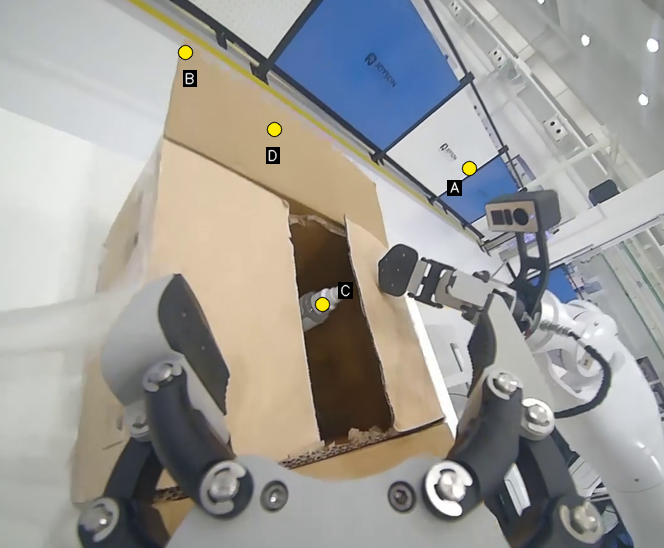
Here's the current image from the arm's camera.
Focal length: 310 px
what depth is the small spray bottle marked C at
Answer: 1.1 feet.
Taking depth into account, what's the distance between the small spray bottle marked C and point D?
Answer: 0.7 feet.
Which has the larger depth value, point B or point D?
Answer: Point D.
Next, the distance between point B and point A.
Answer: 13.2 feet.
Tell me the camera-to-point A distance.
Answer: 12.1 feet.
